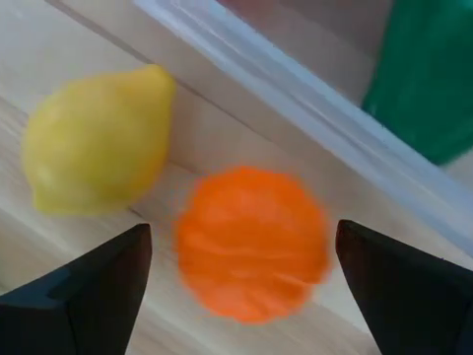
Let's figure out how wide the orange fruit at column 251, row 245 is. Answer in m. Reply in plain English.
The orange fruit at column 251, row 245 is approximately 0.047 m in width.
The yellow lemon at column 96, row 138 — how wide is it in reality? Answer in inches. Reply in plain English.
Measured across, the yellow lemon at column 96, row 138 comes to 1.9 in.
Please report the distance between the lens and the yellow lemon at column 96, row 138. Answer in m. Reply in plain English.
The camera sees the yellow lemon at column 96, row 138 at a depth of 0.091 m.
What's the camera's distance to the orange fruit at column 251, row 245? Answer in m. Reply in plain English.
The distance between the lens and the orange fruit at column 251, row 245 is 0.092 m.
